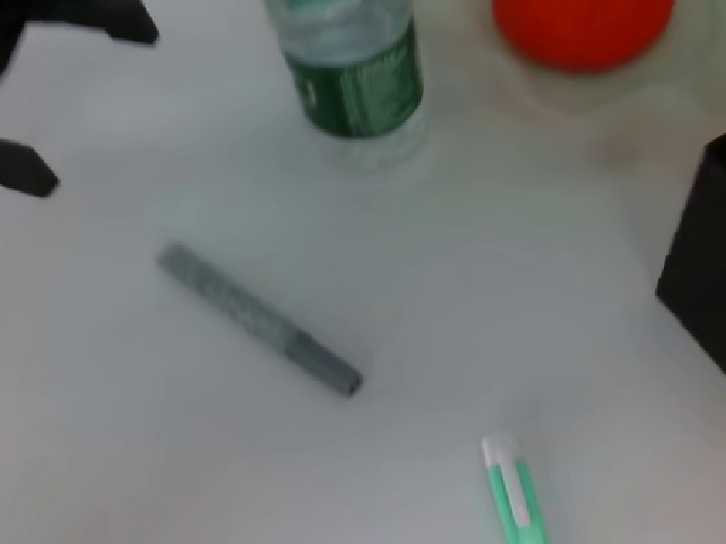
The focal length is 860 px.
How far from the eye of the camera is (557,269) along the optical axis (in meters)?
0.375

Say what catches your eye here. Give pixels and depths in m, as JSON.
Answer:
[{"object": "knife", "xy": [258, 319], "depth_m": 0.372}]

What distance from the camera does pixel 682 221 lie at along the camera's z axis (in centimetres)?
30.6

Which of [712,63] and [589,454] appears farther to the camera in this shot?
[712,63]

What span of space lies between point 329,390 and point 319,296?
0.147 feet

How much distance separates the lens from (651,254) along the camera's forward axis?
14.65 inches

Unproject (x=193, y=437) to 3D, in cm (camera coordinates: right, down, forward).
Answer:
(-7.0, 6.8, 36.1)

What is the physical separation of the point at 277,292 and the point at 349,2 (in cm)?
13.4

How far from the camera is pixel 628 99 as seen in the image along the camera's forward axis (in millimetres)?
411

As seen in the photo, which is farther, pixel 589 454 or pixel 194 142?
pixel 194 142

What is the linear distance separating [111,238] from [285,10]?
0.488 feet

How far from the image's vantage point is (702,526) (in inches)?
12.53

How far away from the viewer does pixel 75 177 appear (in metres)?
0.435

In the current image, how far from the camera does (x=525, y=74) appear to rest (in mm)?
427

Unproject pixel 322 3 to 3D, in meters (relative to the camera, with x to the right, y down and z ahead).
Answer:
(-0.015, -0.101, 0.321)

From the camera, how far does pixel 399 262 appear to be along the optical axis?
1.270 ft

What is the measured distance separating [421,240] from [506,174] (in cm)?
5.3

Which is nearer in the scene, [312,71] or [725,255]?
[725,255]
